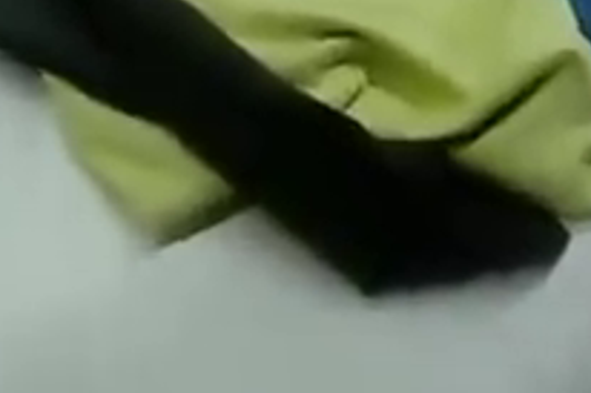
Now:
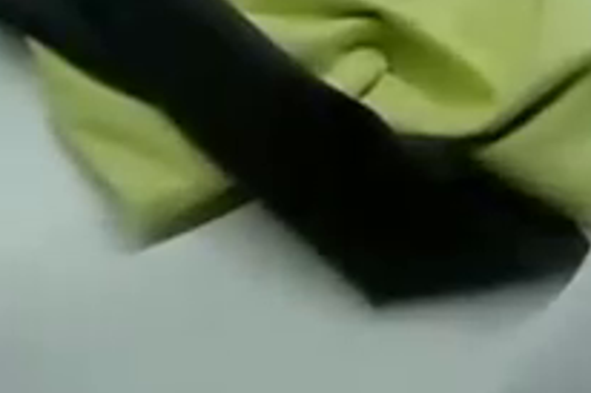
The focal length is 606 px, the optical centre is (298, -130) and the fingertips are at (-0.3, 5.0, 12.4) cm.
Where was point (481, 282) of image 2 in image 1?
[465, 272]
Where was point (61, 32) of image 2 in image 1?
[70, 65]
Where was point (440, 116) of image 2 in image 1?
[418, 121]
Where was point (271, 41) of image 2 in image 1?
[259, 63]
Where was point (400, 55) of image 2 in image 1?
[379, 69]
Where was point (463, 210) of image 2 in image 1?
[443, 206]
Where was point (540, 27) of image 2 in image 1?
[509, 34]
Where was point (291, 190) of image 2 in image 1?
[285, 195]
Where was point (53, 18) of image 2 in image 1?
[61, 52]
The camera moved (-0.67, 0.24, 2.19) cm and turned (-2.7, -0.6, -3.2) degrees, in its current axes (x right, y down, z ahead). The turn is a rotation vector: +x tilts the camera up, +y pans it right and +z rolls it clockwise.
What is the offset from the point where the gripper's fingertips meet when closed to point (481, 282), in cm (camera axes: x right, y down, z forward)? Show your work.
Match in image 1: (465, 272)
Lens distortion: too large to triangulate
Depth by eye ≈ 16.1 cm
Right of the camera ≈ 6.1 cm
Down from the camera ≈ 13.8 cm
From the fingertips = (right, down, depth) - fingertips = (6.1, 13.8, 16.1) - (-0.3, 5.0, 12.4) = (6.4, 8.8, 3.7) cm
Between the fingers? no
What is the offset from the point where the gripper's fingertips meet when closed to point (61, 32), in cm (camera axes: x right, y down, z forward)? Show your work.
Match in image 1: (70, 65)
Lens distortion: too large to triangulate
Depth by eye ≈ 17.7 cm
Right of the camera ≈ -7.5 cm
Down from the camera ≈ 5.1 cm
From the fingertips = (right, down, depth) - fingertips = (-7.5, 5.1, 17.7) - (-0.3, 5.0, 12.4) = (-7.2, 0.1, 5.3) cm
Between the fingers? no
